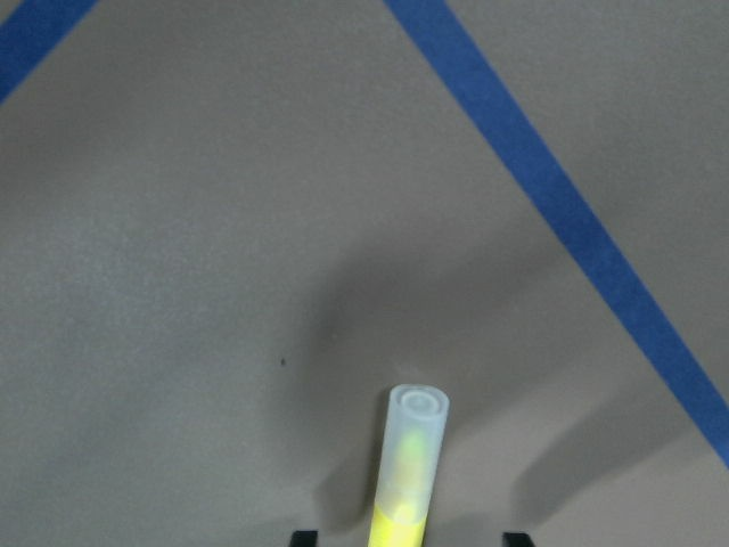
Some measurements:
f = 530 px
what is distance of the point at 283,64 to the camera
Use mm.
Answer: Approximately 116 mm.
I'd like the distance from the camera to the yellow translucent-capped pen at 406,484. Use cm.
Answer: Approximately 14.2 cm.
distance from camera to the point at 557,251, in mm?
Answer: Approximately 133 mm.
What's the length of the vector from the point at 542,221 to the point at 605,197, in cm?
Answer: Approximately 1.6 cm.
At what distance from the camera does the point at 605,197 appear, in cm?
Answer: Approximately 12.8 cm.
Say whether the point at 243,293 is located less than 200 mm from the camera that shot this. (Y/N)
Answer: Y.
